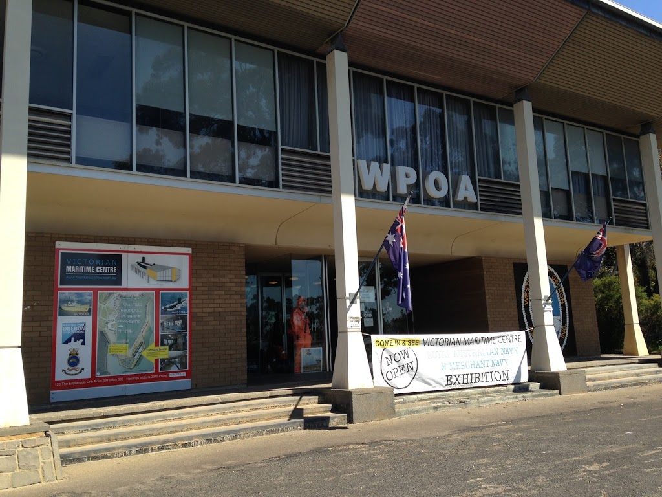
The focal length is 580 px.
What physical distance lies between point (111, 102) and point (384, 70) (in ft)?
19.3

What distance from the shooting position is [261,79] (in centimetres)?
1135

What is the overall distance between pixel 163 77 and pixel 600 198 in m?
12.3

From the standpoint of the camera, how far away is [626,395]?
1226 cm

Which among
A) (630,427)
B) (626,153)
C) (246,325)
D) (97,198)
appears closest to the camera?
(630,427)

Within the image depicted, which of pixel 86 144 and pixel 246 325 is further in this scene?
pixel 246 325

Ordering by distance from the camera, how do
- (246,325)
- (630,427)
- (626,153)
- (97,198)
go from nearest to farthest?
(630,427), (97,198), (246,325), (626,153)

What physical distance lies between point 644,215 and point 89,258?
15.3 meters

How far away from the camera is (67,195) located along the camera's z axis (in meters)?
10.1

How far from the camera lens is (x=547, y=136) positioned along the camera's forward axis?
1550 cm

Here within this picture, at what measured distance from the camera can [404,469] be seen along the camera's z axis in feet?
20.5

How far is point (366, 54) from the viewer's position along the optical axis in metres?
11.8

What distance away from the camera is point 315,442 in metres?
7.93

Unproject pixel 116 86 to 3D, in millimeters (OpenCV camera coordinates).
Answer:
(-3624, -2730, 9820)

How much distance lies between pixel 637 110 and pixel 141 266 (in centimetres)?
1326

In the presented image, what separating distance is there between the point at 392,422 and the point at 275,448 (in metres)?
2.44

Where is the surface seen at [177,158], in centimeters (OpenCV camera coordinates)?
(-270, -158, 1023)

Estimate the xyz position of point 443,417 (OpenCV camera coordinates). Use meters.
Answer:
(1.92, 2.87, 9.94)

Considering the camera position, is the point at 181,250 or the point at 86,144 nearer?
the point at 86,144

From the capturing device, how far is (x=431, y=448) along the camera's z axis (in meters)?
7.30

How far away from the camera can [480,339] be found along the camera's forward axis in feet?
39.3

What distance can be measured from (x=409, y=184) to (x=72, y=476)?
28.8 feet

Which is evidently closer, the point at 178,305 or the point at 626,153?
the point at 178,305
